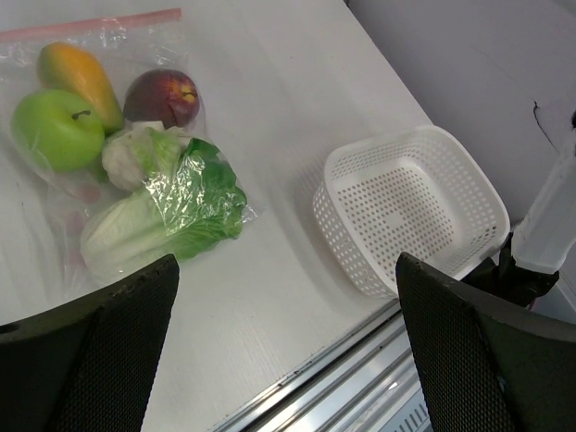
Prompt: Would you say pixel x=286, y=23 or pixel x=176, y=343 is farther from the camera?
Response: pixel x=286, y=23

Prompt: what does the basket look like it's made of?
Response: white plastic

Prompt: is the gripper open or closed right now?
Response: it's open, with a wide gap between the two dark fingers.

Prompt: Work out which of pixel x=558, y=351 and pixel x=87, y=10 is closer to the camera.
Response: pixel x=558, y=351

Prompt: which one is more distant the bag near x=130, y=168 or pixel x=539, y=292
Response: pixel x=539, y=292

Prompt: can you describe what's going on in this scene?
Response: a clear plastic bag of fruit and leafy vegetables is lying on a pale, flat surface, with an empty white basket off to the right. two dark gripper fingers poke in from the bottom of the view. there's a metal rail along the edge of the surface and some dark and white equipment at the right side.

